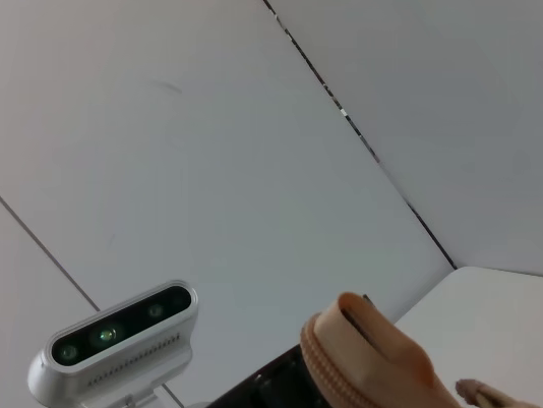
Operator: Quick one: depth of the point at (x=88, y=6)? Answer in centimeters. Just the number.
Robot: 75.4
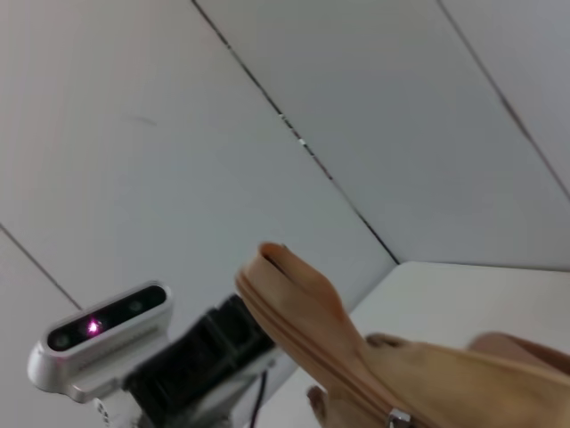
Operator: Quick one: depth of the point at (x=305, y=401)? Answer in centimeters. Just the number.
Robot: 72.6
